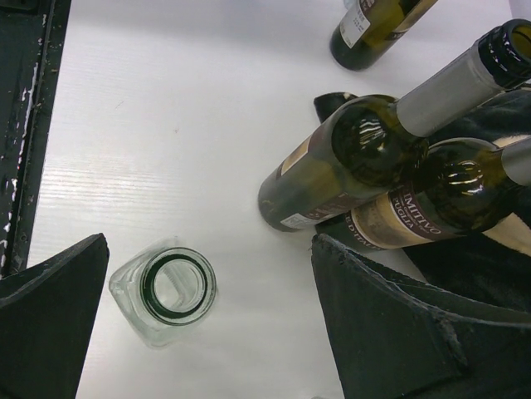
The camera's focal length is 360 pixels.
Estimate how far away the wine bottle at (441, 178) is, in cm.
27.3
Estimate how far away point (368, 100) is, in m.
0.249
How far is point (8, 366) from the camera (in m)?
0.078
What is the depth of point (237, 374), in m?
0.375
